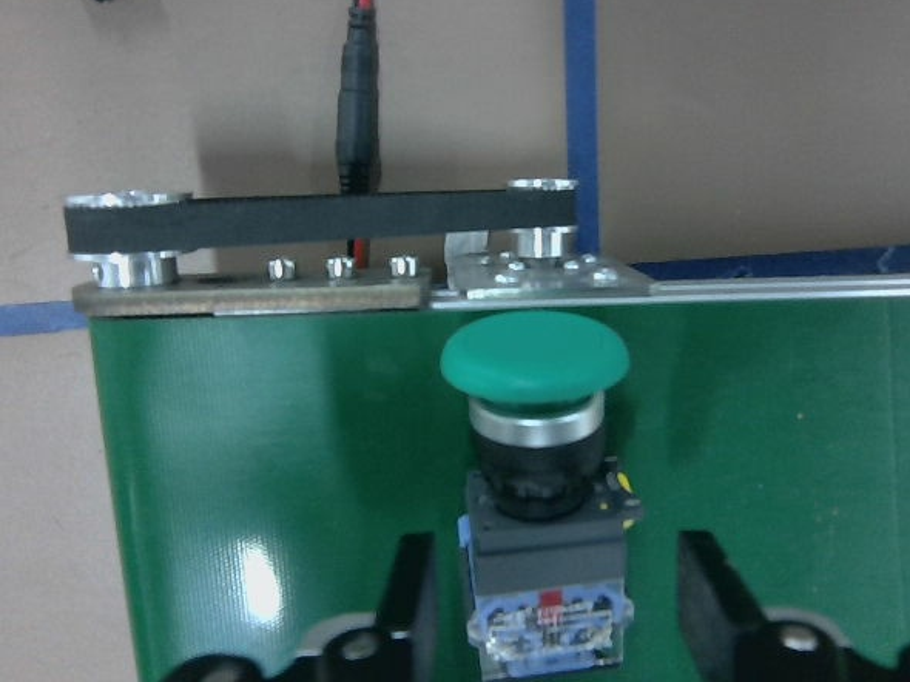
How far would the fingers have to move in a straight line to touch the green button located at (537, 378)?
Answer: Roughly 5 cm.
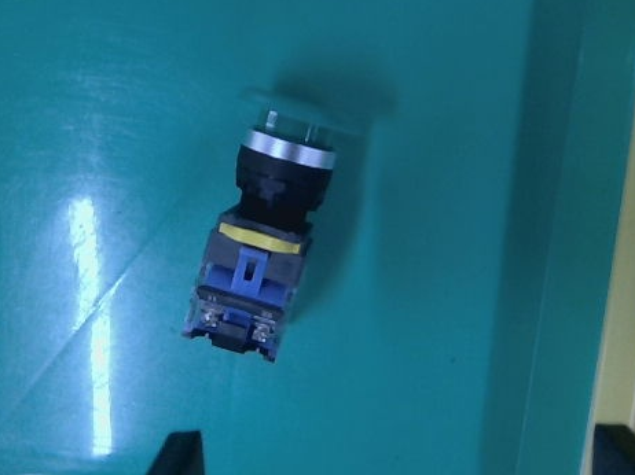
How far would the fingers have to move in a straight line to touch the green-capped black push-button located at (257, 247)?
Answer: Roughly 7 cm.
